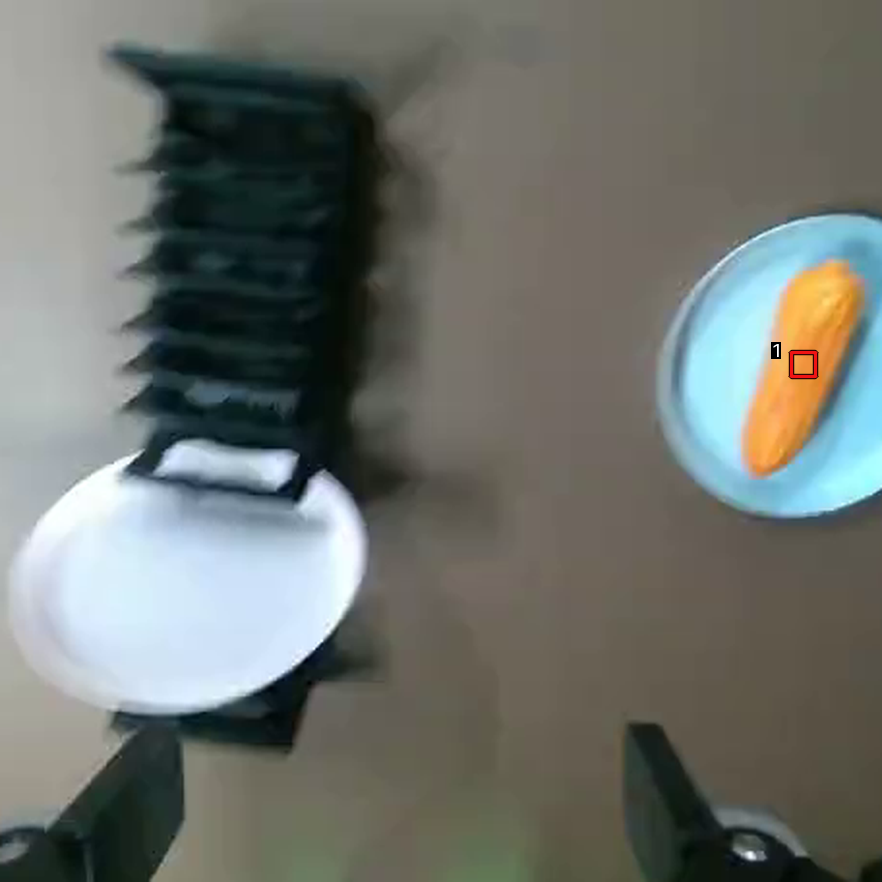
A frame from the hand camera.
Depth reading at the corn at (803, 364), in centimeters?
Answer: 44.3cm.
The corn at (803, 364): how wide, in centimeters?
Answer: 4.5cm.
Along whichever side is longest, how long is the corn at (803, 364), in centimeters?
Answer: 13.3cm.
